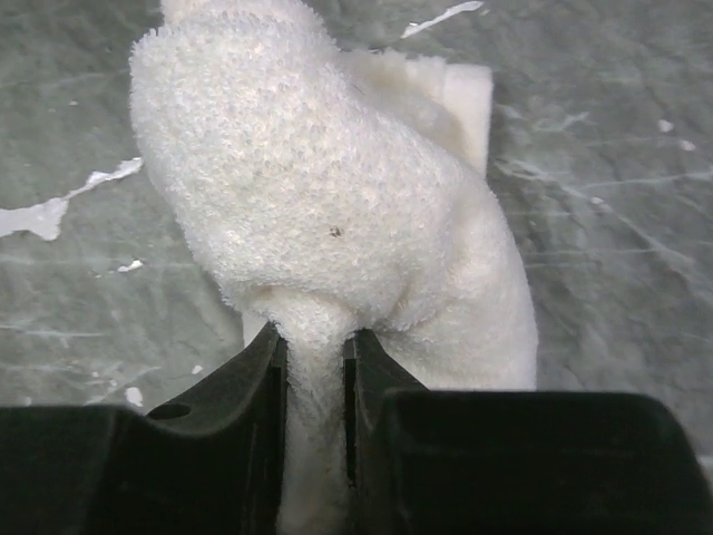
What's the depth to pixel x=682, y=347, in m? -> 0.181 metres.
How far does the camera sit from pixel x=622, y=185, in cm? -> 17.8 centimetres.
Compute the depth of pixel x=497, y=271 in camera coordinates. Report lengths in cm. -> 12.5 centimetres.
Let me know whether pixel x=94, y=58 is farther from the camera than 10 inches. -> No.
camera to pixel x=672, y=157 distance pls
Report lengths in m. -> 0.177 metres.
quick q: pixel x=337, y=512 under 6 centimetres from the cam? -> No.
